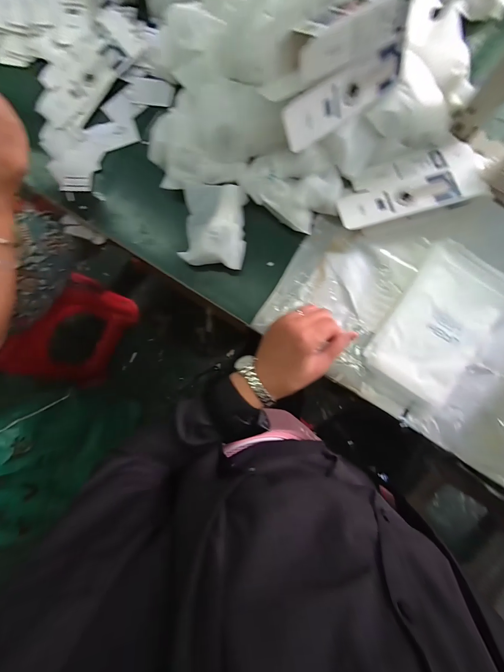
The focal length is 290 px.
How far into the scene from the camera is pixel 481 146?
1.506 feet

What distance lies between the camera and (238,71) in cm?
38.5

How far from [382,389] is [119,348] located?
98.6 cm

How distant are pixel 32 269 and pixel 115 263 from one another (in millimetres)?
619

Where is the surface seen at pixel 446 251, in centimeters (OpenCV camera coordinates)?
(28.4, -12.3, 42.8)

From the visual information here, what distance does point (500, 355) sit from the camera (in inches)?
16.54

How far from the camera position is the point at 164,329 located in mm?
1176

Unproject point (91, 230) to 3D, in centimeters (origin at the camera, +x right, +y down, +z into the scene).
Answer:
(-26.4, -17.3, 47.2)

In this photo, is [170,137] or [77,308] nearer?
[170,137]

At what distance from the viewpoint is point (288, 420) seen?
0.51 metres

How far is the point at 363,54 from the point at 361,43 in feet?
0.04

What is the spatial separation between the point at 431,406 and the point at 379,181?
1.079 ft

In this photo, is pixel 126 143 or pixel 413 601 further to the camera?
pixel 126 143

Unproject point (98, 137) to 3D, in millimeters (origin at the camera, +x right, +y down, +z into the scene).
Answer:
(-250, -322, 467)

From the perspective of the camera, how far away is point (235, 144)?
0.41 metres

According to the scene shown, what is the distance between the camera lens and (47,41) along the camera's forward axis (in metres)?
0.47

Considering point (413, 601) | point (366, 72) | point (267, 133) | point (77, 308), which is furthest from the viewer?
point (77, 308)

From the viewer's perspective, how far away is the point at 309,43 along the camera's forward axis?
29.4 cm

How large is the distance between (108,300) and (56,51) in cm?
69.8

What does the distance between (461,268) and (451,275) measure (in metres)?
0.02

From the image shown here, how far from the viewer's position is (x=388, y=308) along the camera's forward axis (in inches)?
16.75

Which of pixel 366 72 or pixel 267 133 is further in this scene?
pixel 267 133

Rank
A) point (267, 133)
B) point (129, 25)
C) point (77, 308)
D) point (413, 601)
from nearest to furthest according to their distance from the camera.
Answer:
point (413, 601), point (267, 133), point (129, 25), point (77, 308)
